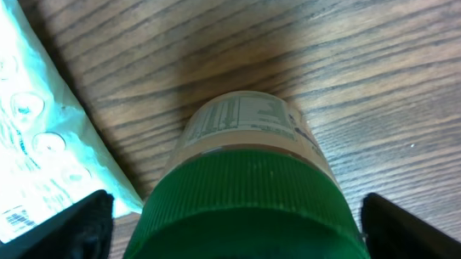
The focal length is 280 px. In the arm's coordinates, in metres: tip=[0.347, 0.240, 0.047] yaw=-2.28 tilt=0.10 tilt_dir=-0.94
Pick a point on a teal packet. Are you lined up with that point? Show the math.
Teal packet: at (25, 149)
Where the gripper would land: (242, 138)
Offset right in the image ≈ -0.094 m
Offset up in the image ≈ 0.006 m, after correcting for the viewing angle (in raw pixels, the point is below the landing spot)
Image right, in the arm's axes = (cos(yaw), sin(yaw)) = (cos(-2.28), sin(-2.28)) = (-0.651, -0.759)
Image up, in the arm's axes = (-sin(yaw), cos(yaw)) = (0.759, -0.651)
Move = offset right × image right + offset up × image up = -0.094 × (-0.651, -0.759) + 0.006 × (0.759, -0.651) = (0.066, 0.067) m
New position = tip + move = (0.347, 0.240) + (0.066, 0.067) = (0.413, 0.307) m
Distance to move = √(0.066² + 0.067²) = 0.094 m
Lined up (within 0.02 m)? 0.094 ≥ 0.02, so no
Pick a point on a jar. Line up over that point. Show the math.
Jar: at (242, 126)
Where the gripper would land: (242, 138)
Offset right in the image ≈ 0.000 m
Offset up in the image ≈ 0.028 m
Image right, in the arm's axes = (cos(yaw), sin(yaw)) = (cos(-2.28), sin(-2.28)) = (-0.651, -0.759)
Image up, in the arm's axes = (-sin(yaw), cos(yaw)) = (0.759, -0.651)
Move = offset right × image right + offset up × image up = 0.000 × (-0.651, -0.759) + 0.028 × (0.759, -0.651) = (0.021, -0.018) m
New position = tip + move = (0.347, 0.240) + (0.021, -0.018) = (0.368, 0.222) m
Distance to move = √(0.021² + (-0.018)²) = 0.028 m
Lined up already (within 0.02 m)? 0.028 ≥ 0.02, so no
